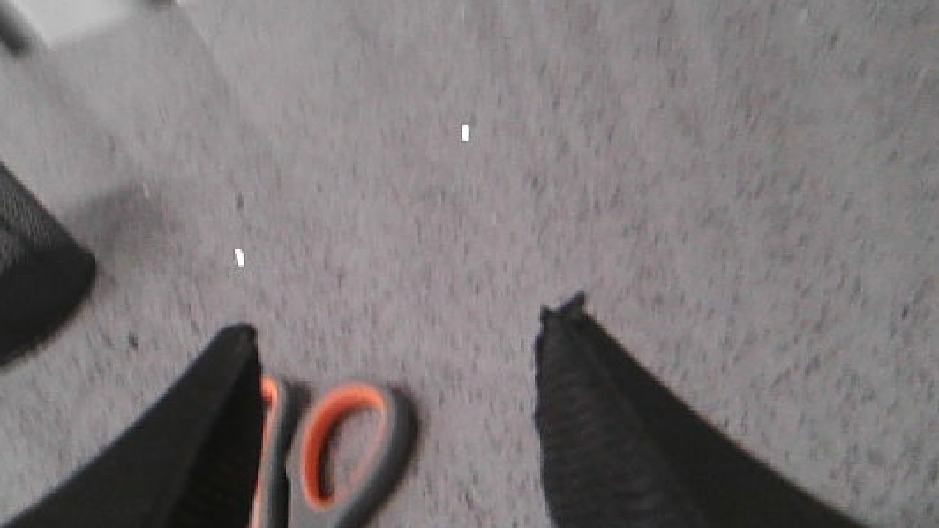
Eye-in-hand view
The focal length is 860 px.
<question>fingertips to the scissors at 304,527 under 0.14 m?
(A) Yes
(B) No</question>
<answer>(B)</answer>
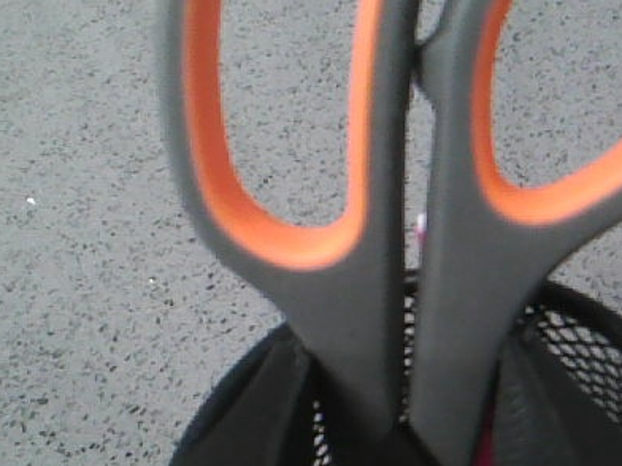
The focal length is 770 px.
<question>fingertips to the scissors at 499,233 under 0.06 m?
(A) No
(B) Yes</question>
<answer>(B)</answer>
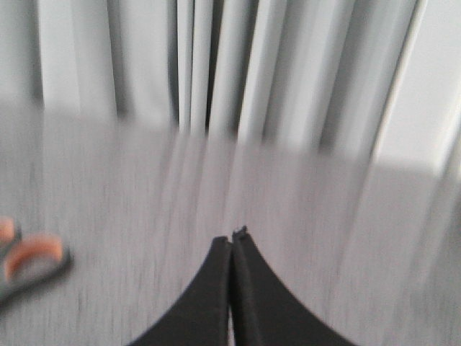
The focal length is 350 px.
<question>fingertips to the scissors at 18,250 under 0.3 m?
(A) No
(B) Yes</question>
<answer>(B)</answer>
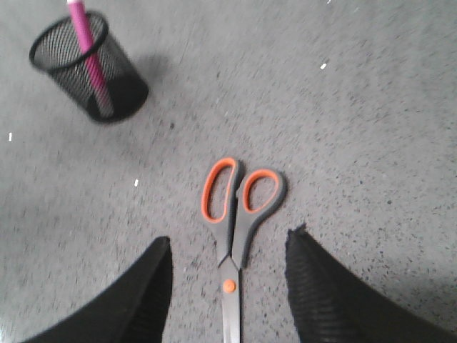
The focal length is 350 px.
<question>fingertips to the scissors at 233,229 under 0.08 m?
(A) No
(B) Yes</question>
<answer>(A)</answer>
